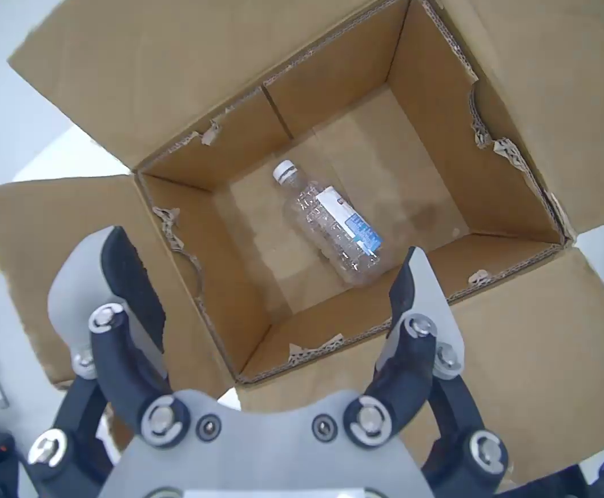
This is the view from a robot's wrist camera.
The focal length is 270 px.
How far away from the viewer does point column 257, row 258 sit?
It's about 403 millimetres away.
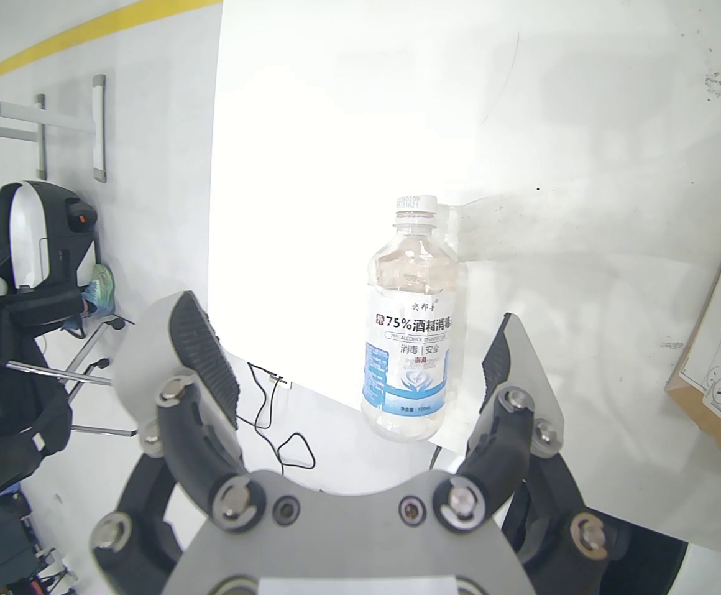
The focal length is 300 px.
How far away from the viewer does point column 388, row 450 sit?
It's about 1026 millimetres away.
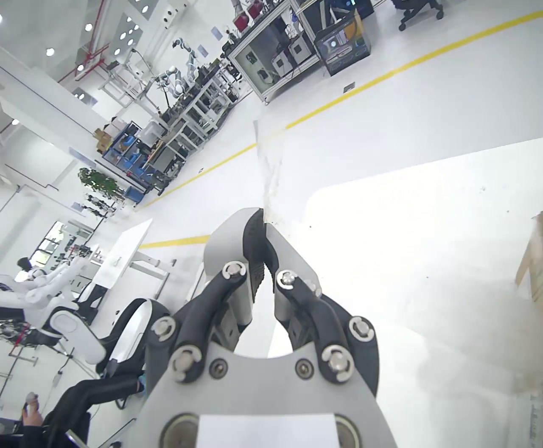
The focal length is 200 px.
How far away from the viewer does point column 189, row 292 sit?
It's about 1835 millimetres away.
